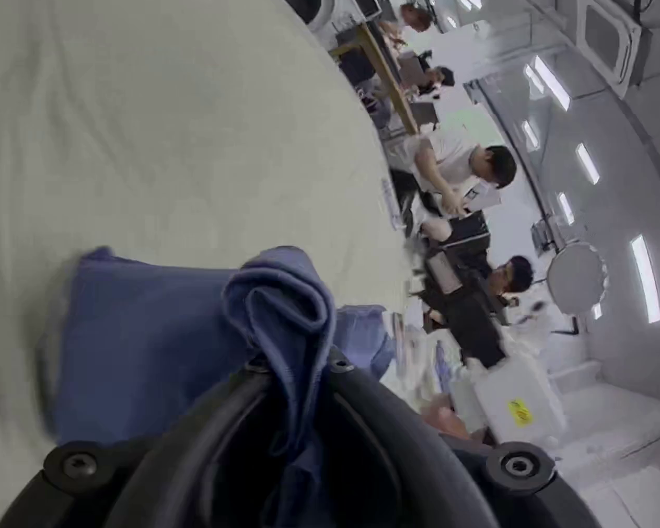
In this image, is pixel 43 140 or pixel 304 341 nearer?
pixel 304 341

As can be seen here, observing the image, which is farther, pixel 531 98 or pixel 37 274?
pixel 531 98

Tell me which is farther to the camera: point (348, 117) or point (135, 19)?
point (348, 117)

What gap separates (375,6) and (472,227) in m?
5.653

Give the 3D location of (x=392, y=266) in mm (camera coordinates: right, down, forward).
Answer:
(179, 9, 849)

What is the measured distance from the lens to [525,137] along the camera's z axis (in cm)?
596.7

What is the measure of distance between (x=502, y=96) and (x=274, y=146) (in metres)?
8.473

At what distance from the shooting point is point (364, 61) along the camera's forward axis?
78.38 inches

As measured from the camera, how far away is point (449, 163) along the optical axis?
5.099 ft

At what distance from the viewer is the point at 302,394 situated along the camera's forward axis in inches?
3.52

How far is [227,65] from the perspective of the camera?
32.2 centimetres

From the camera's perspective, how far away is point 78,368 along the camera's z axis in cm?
12.1

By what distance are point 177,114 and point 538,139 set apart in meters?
8.030

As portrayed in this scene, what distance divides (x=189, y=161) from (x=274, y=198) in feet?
0.451

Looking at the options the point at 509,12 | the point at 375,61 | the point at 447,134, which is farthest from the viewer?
the point at 509,12

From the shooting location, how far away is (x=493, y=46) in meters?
4.776

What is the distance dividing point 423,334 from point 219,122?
2.759 ft

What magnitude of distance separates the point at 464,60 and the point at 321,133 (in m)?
6.875

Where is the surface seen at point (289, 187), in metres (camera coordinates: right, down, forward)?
(-0.057, -0.108, 0.410)

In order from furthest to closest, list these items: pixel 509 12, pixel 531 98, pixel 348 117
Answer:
1. pixel 531 98
2. pixel 509 12
3. pixel 348 117

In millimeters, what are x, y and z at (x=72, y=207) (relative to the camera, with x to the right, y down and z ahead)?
(-165, -30, 140)

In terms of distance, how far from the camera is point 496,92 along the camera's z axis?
6258 millimetres

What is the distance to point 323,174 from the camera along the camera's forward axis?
53.6 centimetres
